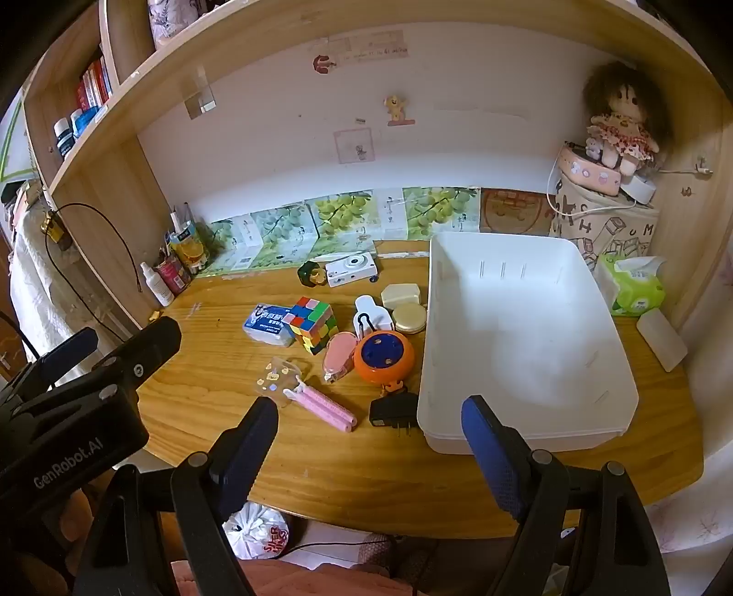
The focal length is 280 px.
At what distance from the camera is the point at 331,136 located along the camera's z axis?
44.9 centimetres

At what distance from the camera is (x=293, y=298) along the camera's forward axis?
0.501 m

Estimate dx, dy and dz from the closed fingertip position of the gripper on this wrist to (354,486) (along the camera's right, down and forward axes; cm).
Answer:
(-1.9, 14.1, 14.2)

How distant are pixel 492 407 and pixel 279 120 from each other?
1.976 feet

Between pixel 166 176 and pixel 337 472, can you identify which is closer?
pixel 337 472

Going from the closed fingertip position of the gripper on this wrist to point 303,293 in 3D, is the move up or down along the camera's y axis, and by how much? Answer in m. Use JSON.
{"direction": "up", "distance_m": 0.090}

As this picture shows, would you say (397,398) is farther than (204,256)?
No

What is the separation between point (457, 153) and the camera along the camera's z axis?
43.5 cm

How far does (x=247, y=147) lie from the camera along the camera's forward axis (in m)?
0.475

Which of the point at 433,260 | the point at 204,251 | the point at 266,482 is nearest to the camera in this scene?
the point at 266,482

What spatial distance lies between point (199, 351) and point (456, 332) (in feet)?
1.456

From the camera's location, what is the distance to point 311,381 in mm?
375

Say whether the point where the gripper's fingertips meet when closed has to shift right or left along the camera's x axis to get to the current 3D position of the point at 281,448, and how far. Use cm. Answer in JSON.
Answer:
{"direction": "left", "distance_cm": 11.1}

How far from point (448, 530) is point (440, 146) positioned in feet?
1.879

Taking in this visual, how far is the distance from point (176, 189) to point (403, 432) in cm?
76.9

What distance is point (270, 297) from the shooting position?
516mm

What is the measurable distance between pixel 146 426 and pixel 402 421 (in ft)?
1.435

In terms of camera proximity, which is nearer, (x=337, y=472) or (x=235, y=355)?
(x=337, y=472)

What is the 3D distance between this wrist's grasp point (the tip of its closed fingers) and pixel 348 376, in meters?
0.246

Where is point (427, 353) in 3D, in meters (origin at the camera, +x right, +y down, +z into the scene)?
(0.058, 0.031, 0.282)

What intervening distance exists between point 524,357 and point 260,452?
0.350 m

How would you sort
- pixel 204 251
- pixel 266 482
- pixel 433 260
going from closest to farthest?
pixel 266 482 < pixel 433 260 < pixel 204 251

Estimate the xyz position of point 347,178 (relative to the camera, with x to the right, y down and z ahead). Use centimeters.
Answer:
(-4.5, -28.9, 51.3)

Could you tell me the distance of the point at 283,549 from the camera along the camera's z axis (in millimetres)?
706

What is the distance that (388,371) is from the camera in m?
0.328

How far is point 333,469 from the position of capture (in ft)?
0.944

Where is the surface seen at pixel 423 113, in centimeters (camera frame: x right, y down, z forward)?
(9.3, -36.5, 39.1)
